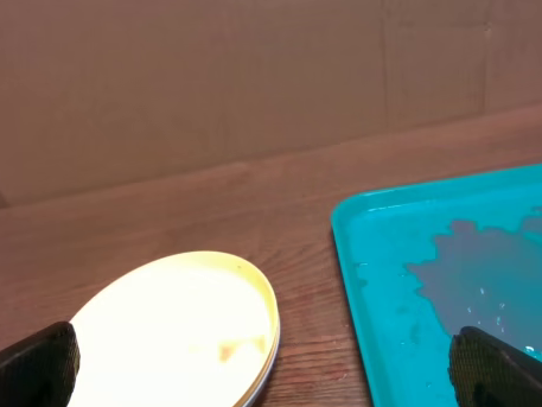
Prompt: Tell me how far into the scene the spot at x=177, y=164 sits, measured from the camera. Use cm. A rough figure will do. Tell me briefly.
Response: The depth of the spot at x=177, y=164 is 63 centimetres.

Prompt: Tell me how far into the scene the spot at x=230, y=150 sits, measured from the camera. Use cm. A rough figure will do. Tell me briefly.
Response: The depth of the spot at x=230, y=150 is 62 centimetres.

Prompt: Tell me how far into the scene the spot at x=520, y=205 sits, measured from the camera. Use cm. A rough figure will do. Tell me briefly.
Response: The depth of the spot at x=520, y=205 is 38 centimetres.

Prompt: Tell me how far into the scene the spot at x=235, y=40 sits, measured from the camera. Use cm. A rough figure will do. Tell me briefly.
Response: The depth of the spot at x=235, y=40 is 54 centimetres.

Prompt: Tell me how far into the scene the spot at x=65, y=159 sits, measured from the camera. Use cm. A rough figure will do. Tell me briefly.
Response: The depth of the spot at x=65, y=159 is 63 centimetres.

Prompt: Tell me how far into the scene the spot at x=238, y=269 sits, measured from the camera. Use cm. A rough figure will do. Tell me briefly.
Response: The depth of the spot at x=238, y=269 is 34 centimetres.

